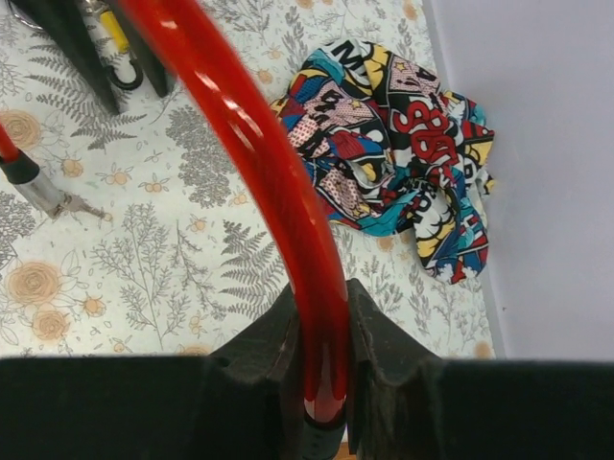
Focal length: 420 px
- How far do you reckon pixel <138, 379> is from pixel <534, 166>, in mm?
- Approximately 674 mm.
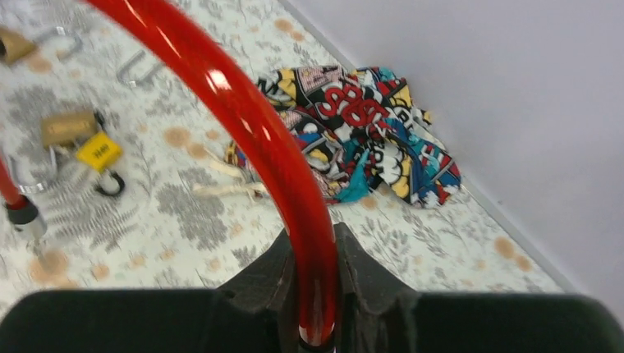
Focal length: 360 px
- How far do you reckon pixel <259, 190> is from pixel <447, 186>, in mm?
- Approximately 333 mm.
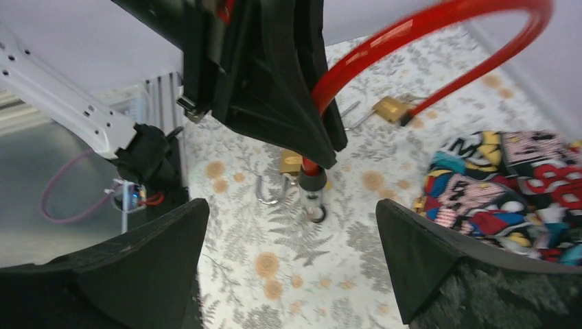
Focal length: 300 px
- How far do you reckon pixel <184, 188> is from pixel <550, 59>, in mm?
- Approximately 746 mm.
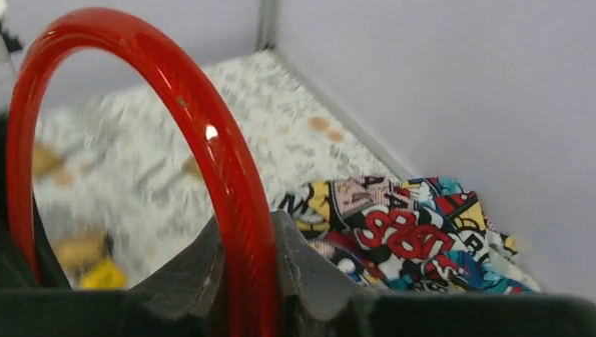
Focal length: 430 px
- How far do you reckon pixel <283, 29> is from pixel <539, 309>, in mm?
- Approximately 911 mm.
